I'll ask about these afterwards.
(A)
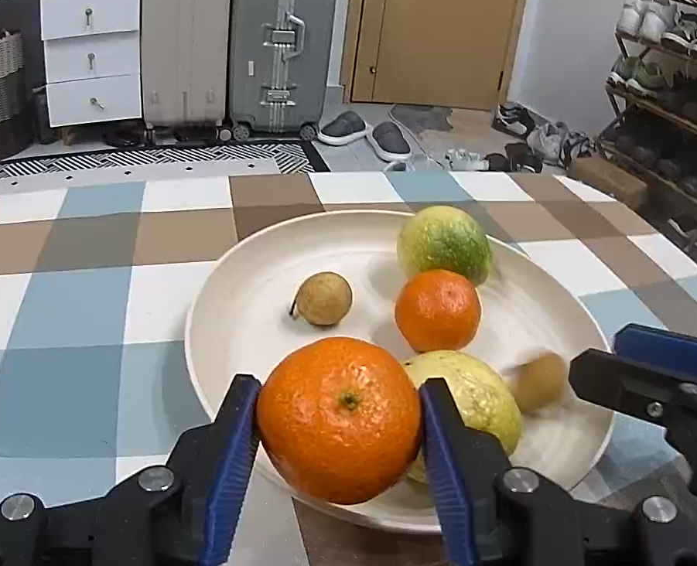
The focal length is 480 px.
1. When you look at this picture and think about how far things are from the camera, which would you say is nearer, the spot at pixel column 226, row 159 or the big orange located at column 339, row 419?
The big orange located at column 339, row 419
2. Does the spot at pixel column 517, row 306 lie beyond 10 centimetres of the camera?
Yep
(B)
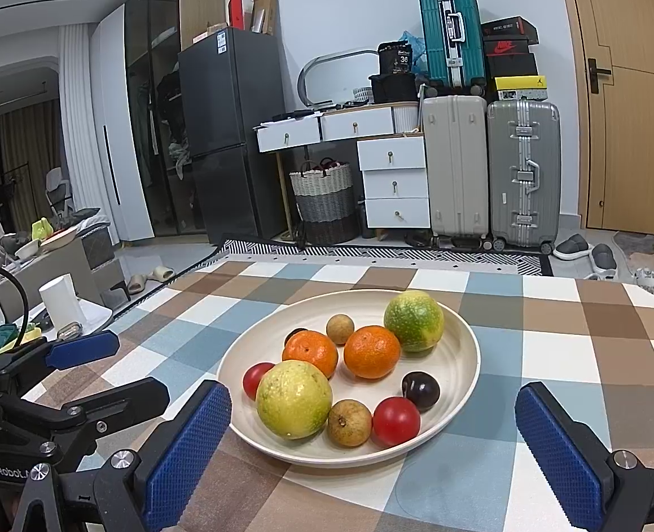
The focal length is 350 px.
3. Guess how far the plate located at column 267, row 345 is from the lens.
32.1 centimetres
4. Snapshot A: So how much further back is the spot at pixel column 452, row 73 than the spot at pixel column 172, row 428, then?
210.3 centimetres
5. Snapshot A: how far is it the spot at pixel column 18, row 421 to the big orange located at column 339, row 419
18.2 centimetres
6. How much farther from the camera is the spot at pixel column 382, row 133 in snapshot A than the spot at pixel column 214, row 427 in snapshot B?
177.4 centimetres
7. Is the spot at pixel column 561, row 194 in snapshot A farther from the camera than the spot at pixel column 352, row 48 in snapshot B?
Nope
